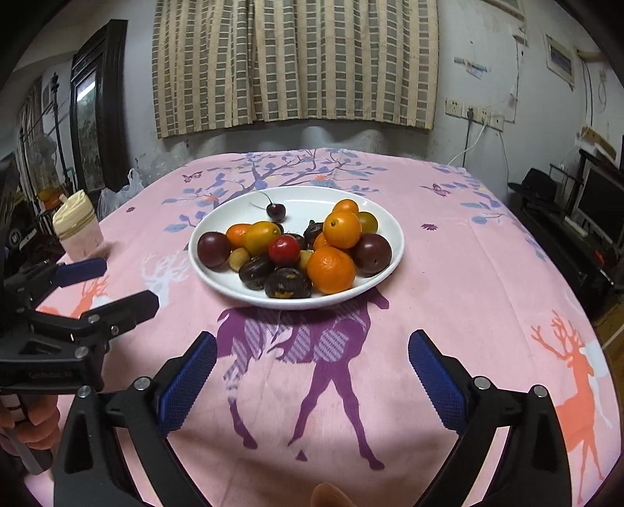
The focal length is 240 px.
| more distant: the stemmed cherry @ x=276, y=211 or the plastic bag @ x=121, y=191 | The plastic bag. |
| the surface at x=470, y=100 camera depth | 75.0 centimetres. |
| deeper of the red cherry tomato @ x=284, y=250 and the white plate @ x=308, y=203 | The white plate. |
